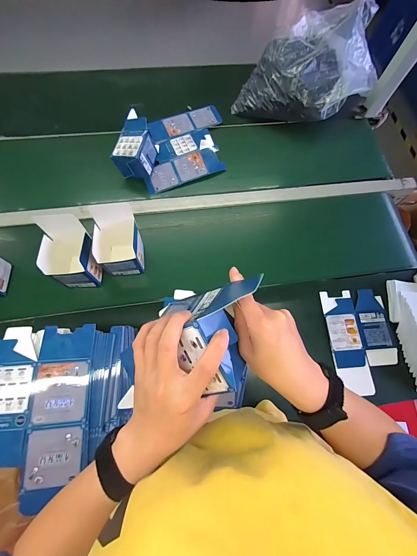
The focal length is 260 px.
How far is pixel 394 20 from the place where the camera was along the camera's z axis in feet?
5.078

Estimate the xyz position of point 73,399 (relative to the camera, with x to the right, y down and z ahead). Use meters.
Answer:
(-0.205, 0.184, 0.409)

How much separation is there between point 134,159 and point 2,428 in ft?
1.925

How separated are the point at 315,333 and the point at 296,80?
2.228 ft

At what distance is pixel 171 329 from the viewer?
0.242 m

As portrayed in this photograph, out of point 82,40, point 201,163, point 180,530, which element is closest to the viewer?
point 180,530

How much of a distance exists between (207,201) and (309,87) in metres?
0.426

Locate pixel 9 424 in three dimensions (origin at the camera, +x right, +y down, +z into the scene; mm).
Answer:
(-286, 210, 391)

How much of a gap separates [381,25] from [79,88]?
6.880ft

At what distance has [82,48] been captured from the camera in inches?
77.08

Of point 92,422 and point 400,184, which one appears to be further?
point 400,184

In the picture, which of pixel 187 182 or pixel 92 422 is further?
pixel 187 182

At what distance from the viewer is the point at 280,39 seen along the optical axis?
2.286 feet

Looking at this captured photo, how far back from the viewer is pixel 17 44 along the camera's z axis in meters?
1.759

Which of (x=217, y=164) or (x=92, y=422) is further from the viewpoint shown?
(x=217, y=164)

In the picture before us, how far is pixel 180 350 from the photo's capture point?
10.32 inches

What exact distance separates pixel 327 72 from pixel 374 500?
90.8 centimetres

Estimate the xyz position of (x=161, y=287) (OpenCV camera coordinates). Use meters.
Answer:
(-0.124, 0.022, 0.695)

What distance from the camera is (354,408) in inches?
11.93

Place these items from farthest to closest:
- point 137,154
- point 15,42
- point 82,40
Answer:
1. point 82,40
2. point 15,42
3. point 137,154

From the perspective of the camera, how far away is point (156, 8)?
1.849m

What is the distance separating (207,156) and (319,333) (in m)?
0.557

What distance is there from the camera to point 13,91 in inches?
29.22
